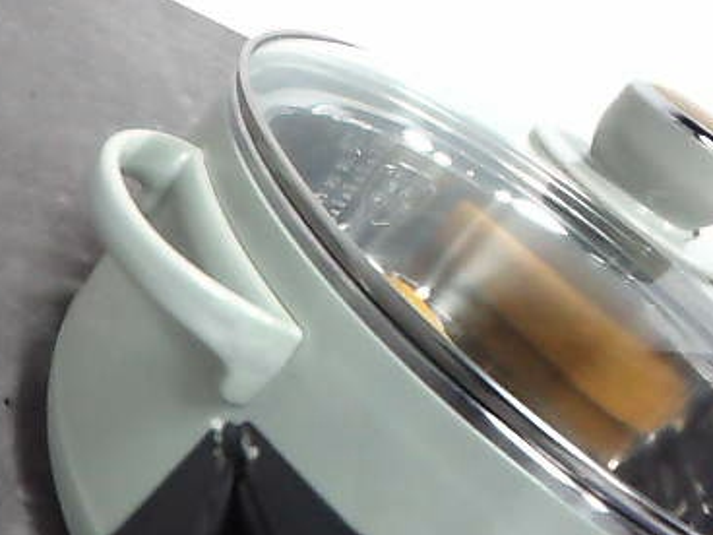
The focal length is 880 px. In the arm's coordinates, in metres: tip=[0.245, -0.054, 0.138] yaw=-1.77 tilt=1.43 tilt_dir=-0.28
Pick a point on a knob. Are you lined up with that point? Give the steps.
Knob: pixel (675, 156)
Spot straight below the gripper: below the picture
Error right in the picture ≈ 0.099 m
Error up in the picture ≈ 0.115 m
Picture right, in the arm's axes = (cos(yaw), sin(yaw)) = (cos(-1.77), sin(-1.77)) = (-0.198, -0.980)
Picture up, in the arm's axes = (-sin(yaw), cos(yaw)) = (0.980, -0.198)
Move = error right * picture right + error up * picture up = 0.099 * (-0.198, -0.980) + 0.115 * (0.980, -0.198) = (0.093, -0.120) m
Goal = tip + move = (0.245, -0.054) + (0.093, -0.120) = (0.338, -0.174) m
Length of the move = sqrt(0.093^2 + (-0.120)^2) = 0.152 m
Lined up (within 0.02 m)? 0.152 >= 0.02, so no
